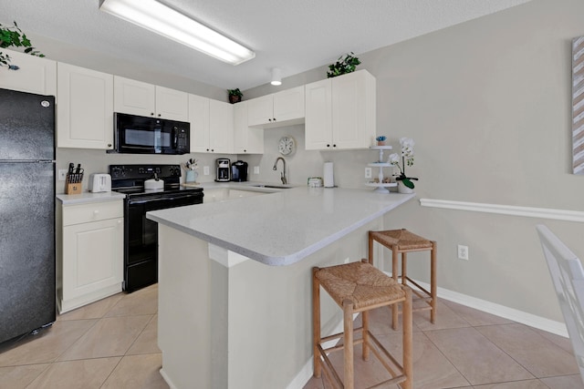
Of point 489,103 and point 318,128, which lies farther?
point 318,128

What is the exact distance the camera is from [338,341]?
179 centimetres

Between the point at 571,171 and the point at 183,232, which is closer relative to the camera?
the point at 183,232

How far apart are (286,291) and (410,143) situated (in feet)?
5.75

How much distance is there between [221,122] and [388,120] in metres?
2.24

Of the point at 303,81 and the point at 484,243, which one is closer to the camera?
the point at 484,243

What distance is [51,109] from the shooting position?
5.88ft

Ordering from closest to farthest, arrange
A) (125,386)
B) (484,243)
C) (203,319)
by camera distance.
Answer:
(203,319) < (125,386) < (484,243)

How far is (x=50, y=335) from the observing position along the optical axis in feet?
6.15

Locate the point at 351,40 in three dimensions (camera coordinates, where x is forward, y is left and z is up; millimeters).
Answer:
(2488, -572, 1477)

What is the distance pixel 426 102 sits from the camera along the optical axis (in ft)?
7.84

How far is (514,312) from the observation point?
80.8 inches

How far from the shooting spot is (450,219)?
2324 millimetres

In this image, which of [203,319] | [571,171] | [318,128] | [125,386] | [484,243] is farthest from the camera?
[318,128]

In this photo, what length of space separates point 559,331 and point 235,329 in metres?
2.36

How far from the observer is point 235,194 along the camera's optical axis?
3441mm

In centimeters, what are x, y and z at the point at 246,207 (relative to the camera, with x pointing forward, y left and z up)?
(160, 28, -8)

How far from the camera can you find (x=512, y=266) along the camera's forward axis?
2.06 metres

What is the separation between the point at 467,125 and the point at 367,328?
1.84 m

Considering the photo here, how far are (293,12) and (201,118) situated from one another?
1885mm

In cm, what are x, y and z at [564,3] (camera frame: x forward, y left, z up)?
(180, -189, 133)

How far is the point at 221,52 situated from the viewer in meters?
2.57

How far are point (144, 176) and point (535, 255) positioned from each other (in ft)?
12.6
